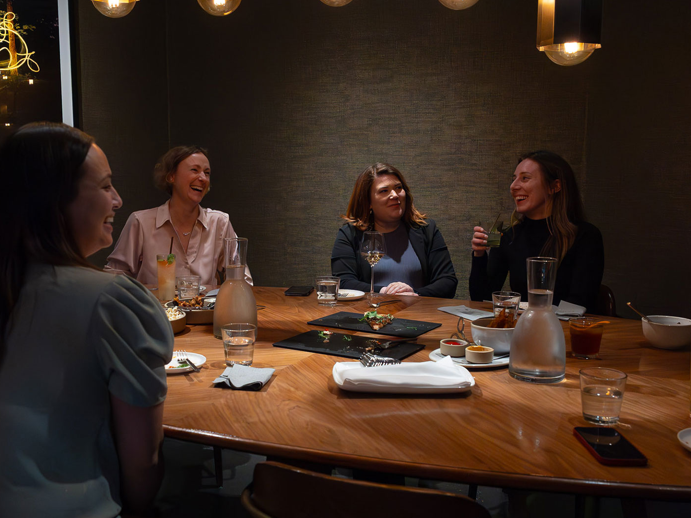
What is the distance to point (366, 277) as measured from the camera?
3.57 m

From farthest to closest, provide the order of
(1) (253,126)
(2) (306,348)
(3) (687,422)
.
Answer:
1. (1) (253,126)
2. (2) (306,348)
3. (3) (687,422)

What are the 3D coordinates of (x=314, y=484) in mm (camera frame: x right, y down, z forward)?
(-49, 356, 1042)

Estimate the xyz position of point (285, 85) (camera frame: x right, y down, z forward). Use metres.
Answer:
(-0.43, -1.23, 4.72)

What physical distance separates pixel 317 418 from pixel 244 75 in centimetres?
379

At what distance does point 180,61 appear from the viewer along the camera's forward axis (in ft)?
16.1

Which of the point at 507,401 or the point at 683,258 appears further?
the point at 683,258

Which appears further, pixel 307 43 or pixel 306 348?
pixel 307 43

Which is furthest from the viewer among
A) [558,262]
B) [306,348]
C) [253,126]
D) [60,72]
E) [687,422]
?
[253,126]

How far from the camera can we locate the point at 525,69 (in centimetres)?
428

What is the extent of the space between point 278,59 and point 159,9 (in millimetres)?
983

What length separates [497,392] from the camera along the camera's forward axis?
1667mm

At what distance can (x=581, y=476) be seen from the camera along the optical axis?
46.6 inches

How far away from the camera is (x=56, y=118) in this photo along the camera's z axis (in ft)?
13.2

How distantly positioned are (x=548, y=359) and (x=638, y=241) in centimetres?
234

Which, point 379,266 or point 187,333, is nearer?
point 187,333

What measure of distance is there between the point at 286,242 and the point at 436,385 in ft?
11.0

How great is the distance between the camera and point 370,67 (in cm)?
455

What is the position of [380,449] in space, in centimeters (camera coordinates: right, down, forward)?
(7, 37, 128)

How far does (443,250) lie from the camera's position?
11.8 ft

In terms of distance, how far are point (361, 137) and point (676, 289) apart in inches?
85.7

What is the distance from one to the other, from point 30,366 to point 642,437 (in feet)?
3.90

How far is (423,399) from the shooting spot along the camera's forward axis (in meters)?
1.61
